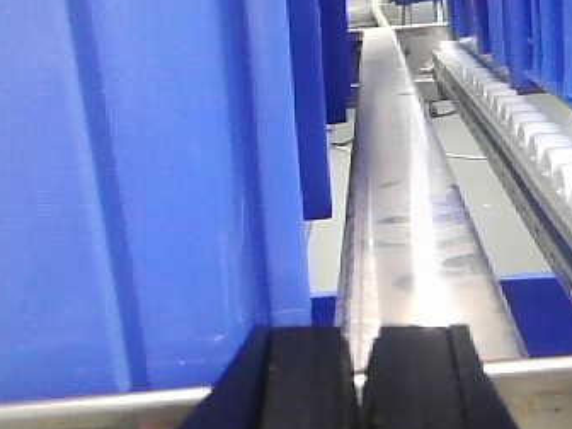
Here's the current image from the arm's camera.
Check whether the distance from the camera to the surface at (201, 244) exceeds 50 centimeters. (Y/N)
N
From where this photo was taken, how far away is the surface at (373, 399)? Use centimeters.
It's 9.1 centimeters away.
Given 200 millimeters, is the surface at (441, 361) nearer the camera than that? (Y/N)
Y
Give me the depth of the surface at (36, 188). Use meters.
Maybe 0.200 meters.
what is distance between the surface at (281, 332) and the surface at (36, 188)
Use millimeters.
It's about 112 millimeters.
